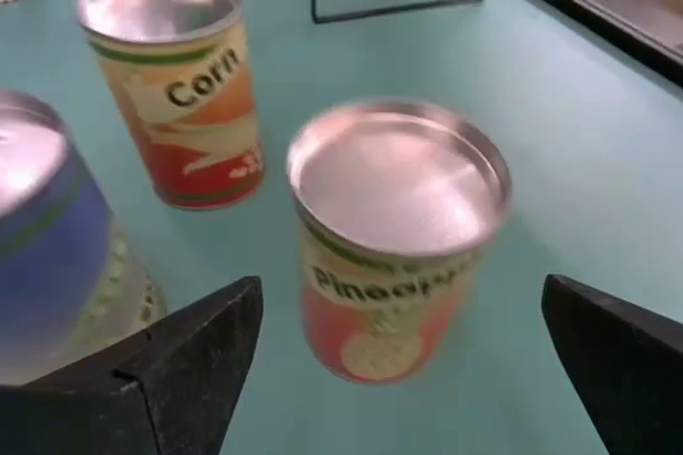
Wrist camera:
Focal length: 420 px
**From the camera's viewpoint, should the Corn can at [178, 90] be moved left or right to close the sideways gap to the Pineapple can at [395, 230]?**
right

**Which direction in the picture, left or right, would the Corn can at [178, 90] travel if it were pushed directly away from the gripper?**
left

**Considering only the Corn can at [178, 90] and the Pineapple can at [395, 230], is the Pineapple can at [395, 230] in the foreground or the background?**
the foreground

